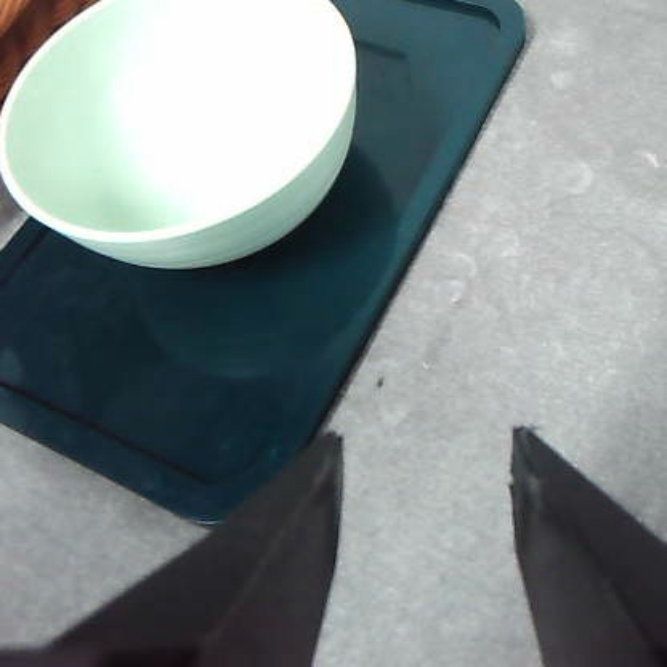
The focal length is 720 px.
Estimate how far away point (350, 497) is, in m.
0.247
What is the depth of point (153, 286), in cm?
29.6
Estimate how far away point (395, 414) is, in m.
0.260
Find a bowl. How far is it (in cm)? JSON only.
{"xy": [177, 129], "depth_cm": 31.5}
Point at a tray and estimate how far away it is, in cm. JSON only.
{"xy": [180, 382], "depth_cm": 27.3}
